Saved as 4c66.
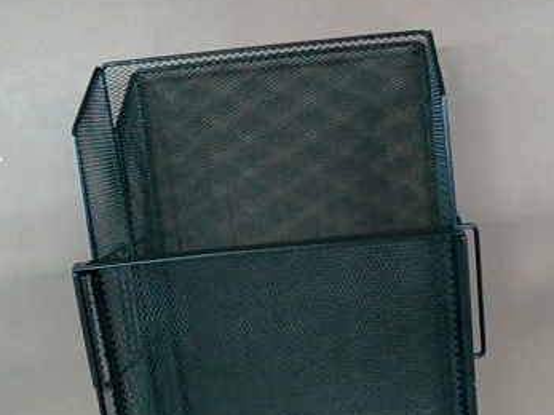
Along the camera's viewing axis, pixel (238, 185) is 21 inches out.
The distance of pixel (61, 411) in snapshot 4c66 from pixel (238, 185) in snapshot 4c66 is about 11 inches.
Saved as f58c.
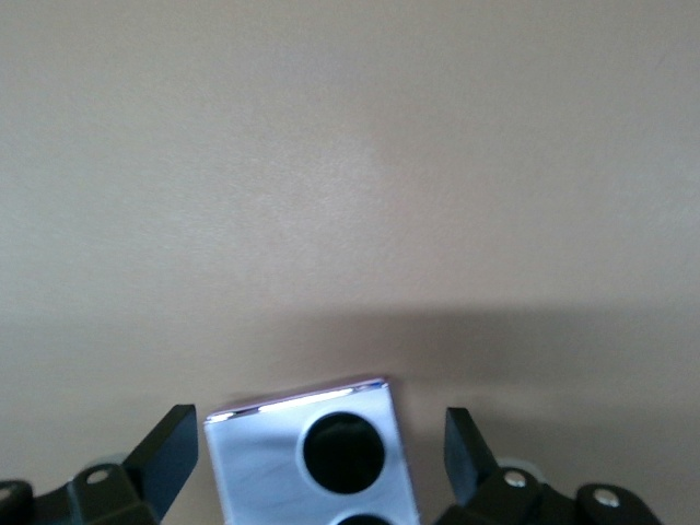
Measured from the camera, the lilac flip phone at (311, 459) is 6 inches away.
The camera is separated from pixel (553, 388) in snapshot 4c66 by 21 inches.
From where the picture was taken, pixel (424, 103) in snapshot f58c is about 7 inches away.
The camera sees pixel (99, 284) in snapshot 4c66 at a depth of 17 inches.
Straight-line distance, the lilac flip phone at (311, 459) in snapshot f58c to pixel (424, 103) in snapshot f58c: 6 inches.
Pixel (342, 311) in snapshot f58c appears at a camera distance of 7 inches.
